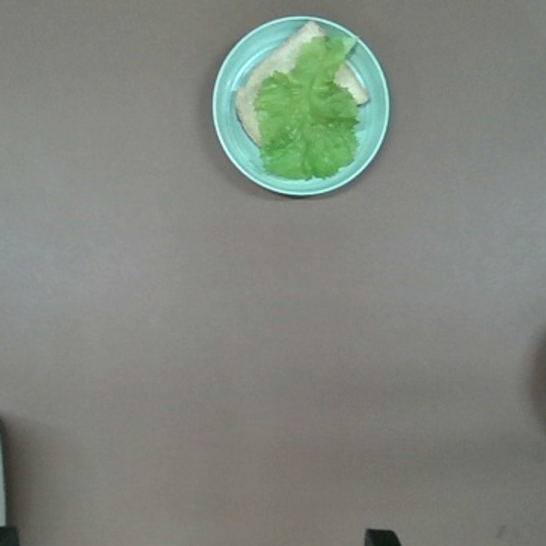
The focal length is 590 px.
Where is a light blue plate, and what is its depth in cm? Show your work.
Pixel: (251, 50)
Edge pixels: (300, 17), (300, 195)
Span in pixels = 195 − 17 = 178 px
Real span ≈ 20.0 cm
Distance = focal length × real span ÷ span in pixels = 590 × 20.0 ÷ 178 = 66.3 cm
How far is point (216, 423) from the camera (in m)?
0.70
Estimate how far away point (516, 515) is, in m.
0.71
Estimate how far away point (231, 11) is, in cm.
67.0
